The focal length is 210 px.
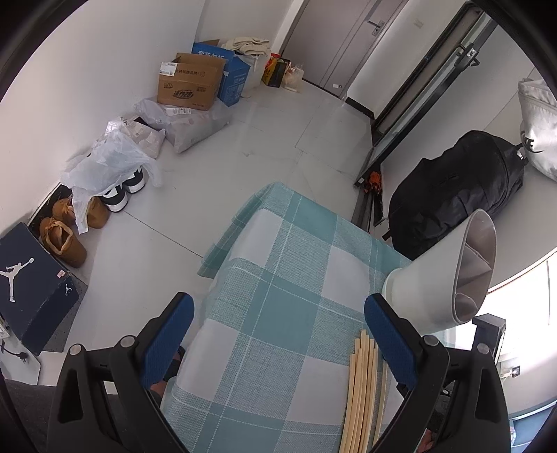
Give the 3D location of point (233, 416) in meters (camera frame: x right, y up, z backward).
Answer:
(-0.040, -0.162, -0.141)

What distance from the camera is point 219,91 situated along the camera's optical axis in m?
0.91

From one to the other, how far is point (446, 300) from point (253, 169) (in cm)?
87.0

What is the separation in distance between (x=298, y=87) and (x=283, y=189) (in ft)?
5.90

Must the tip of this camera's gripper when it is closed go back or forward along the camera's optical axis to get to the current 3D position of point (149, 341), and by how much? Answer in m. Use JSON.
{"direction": "back", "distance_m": 0.066}

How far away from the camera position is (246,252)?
9.02 inches

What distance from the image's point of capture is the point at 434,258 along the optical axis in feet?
0.65

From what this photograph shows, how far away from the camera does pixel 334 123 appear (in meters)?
1.48

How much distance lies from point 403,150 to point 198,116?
1101mm

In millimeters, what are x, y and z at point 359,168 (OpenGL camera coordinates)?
(511, 441, -1236)

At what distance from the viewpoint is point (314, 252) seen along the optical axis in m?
0.27

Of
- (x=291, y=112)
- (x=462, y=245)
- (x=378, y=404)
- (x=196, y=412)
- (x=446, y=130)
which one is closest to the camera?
(x=196, y=412)

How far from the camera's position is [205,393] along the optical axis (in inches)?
5.69

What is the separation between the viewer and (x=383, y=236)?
798 millimetres

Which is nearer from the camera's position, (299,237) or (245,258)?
(245,258)

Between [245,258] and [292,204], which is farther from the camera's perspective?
[292,204]

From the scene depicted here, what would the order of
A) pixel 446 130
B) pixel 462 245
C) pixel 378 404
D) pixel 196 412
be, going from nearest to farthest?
pixel 196 412 → pixel 462 245 → pixel 378 404 → pixel 446 130

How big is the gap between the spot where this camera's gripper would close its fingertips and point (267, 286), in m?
0.09

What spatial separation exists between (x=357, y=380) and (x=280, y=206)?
24.1 centimetres

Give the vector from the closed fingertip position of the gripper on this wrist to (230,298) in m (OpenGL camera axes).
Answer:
(-0.045, -0.024, -0.068)

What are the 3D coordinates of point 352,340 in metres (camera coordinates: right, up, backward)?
(0.090, -0.122, -0.226)

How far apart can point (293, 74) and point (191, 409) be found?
2.03 m

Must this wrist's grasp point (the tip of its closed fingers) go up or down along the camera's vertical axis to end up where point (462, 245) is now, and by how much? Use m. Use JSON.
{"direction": "up", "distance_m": 0.028}

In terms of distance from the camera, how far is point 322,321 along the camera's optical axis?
0.735 ft

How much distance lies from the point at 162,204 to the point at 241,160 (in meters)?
0.41

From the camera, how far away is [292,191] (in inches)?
11.90

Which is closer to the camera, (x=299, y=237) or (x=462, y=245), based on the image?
(x=462, y=245)
